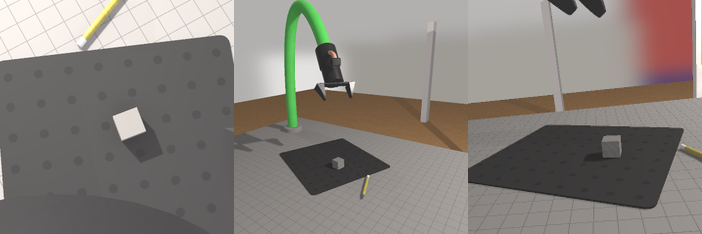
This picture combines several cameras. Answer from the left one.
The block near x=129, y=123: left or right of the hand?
right
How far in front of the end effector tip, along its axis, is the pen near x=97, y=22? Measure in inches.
10.7 inches
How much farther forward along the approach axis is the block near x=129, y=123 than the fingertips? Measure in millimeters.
182 millimeters
